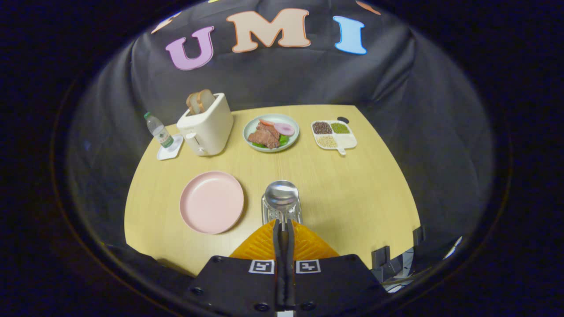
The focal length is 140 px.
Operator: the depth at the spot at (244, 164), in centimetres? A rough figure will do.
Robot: Estimated at 46 centimetres.
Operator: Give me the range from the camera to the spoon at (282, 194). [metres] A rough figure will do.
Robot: It's about 0.16 metres away.
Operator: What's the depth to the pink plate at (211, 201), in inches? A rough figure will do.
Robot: 14 inches.
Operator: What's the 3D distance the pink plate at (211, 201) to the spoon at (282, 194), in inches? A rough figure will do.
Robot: Close to 12 inches.
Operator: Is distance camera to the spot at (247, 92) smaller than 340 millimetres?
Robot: No.
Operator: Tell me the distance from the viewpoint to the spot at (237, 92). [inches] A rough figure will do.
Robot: The camera is 24 inches from the spot at (237, 92).
